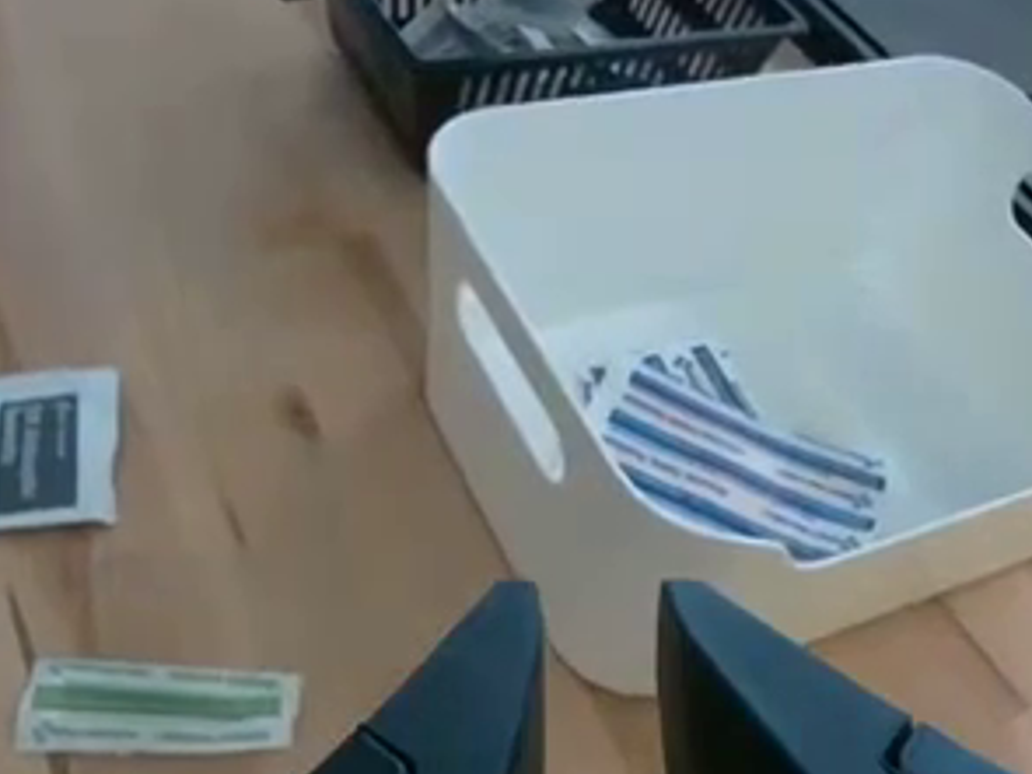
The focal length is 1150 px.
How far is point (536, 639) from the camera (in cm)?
9.1
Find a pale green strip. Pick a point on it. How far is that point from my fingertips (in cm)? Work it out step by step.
Where the fingertips would meet: pixel (625, 641), depth ≈ 10.9 cm
Pale green strip: pixel (159, 698), depth ≈ 25.9 cm
Forward = object depth − fingertip depth = 25.9 − 10.9 = 15.0 cm
Right of the fingertips ≈ -9.1 cm
Down from the fingertips ≈ 3.9 cm
Straight-line distance = √(forward² + right² + down²) = √(15.0² + (-9.1)² + 3.9²) = 18.0 cm
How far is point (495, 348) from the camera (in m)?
0.28
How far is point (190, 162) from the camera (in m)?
0.38
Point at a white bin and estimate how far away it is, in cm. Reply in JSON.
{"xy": [872, 281], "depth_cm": 38.9}
